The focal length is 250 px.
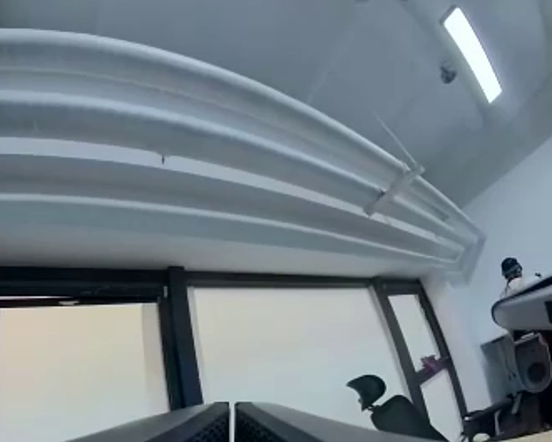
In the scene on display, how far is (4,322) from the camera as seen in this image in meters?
0.56

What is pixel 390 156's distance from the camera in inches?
50.03

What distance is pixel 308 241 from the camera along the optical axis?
1.33 m

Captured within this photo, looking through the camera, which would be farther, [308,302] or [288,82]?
[288,82]

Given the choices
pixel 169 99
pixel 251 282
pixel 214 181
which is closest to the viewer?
pixel 169 99

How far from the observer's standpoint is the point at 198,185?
1039 millimetres

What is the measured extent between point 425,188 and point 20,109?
6.373ft

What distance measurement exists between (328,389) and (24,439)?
1412mm

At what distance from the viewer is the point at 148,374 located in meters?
0.78

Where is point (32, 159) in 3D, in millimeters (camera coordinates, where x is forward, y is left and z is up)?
(643, 813, 265)

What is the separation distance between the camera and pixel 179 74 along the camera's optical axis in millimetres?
667

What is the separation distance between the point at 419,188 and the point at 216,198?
3.984ft

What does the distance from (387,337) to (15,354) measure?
7.249 feet

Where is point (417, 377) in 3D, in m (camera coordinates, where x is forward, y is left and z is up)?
(1.606, -1.129, -1.107)

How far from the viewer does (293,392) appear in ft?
3.46

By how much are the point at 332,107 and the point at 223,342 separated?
6.459 feet

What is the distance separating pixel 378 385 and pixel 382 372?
13.41 inches

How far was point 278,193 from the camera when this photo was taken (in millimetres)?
1248

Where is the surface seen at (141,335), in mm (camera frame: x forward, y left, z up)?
(866, 552, -463)

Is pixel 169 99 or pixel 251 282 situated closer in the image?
pixel 169 99

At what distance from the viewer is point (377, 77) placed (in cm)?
199.7

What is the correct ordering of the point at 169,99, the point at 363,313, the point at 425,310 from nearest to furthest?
the point at 169,99
the point at 363,313
the point at 425,310

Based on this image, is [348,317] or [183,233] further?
[348,317]
